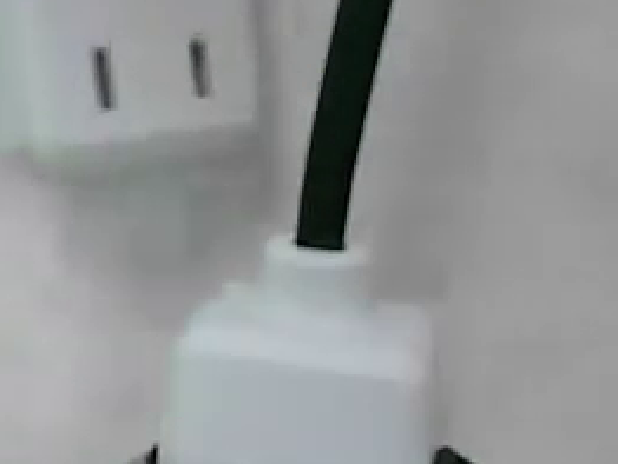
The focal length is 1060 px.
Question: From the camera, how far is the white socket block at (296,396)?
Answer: 10.6 cm

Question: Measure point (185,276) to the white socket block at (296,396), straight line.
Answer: 4.7 cm

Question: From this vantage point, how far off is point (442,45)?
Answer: 14.2 cm

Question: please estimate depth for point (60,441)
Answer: 15.4 cm

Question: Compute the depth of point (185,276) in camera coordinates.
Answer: 14.9 cm

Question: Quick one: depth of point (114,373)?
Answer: 15.2 cm

